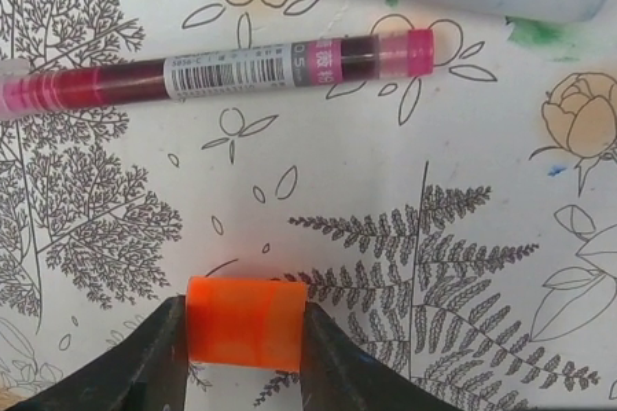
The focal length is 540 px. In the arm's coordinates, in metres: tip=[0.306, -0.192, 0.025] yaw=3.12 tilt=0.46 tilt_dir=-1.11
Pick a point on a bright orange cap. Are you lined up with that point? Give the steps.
Bright orange cap: pixel (242, 320)
Where the gripper would land: (244, 312)
Offset right in the image ≈ 0.001 m
Offset up in the image ≈ 0.001 m
Image right, in the arm's axes = (cos(yaw), sin(yaw)) = (cos(3.12), sin(3.12)) = (-1.000, 0.022)
Image up, in the arm's axes = (-sin(yaw), cos(yaw)) = (-0.022, -1.000)
Move = offset right · image right + offset up · image up = 0.001 · (-1.000, 0.022) + 0.001 · (-0.022, -1.000) = (-0.001, -0.001) m
Target = tip + move = (0.306, -0.192) + (-0.001, -0.001) = (0.305, -0.193) m
Length of the move = √((-0.001)² + (-0.001)²) = 0.001 m
Lined up (within 0.02 m)? 0.001 < 0.02, so yes
